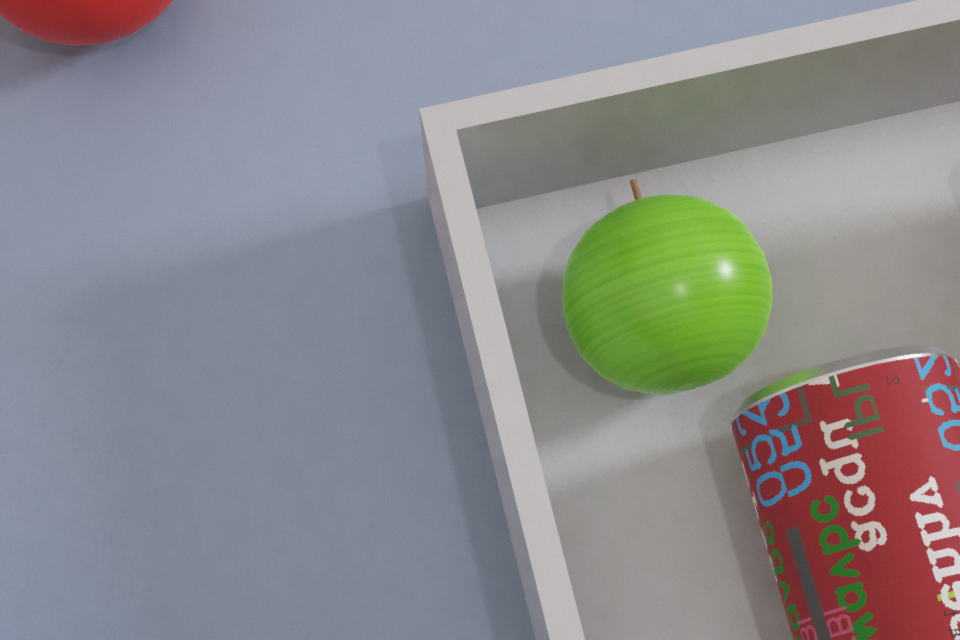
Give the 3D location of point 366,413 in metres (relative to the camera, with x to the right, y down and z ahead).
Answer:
(-0.040, 0.033, 0.538)

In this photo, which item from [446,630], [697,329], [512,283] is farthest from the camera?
[512,283]

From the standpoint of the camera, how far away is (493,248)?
55.3cm

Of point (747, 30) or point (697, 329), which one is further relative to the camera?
point (747, 30)

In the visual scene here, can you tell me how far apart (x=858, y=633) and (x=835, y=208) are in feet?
0.56

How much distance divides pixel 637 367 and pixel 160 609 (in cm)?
18.0

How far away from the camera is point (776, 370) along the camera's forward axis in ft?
1.77

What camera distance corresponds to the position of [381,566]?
0.52 metres

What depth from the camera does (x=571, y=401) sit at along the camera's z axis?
536 millimetres

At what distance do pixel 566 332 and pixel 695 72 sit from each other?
0.10 meters

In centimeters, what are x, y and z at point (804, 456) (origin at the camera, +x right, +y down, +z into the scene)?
(9.7, 4.1, 46.4)

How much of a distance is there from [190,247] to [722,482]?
206 mm

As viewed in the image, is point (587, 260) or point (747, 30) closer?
point (587, 260)

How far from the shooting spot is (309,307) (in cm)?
55.0

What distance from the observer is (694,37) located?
581mm

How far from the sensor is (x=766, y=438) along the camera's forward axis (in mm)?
475

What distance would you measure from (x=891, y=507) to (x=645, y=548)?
9.8 cm

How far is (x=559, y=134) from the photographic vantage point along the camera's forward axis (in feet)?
1.68

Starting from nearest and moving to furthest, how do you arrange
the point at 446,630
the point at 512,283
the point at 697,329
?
the point at 697,329 → the point at 446,630 → the point at 512,283

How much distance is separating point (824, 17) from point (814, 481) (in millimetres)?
205

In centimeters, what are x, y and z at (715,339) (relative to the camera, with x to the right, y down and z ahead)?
(7.4, 0.6, 48.3)

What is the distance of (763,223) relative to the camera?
0.56 meters
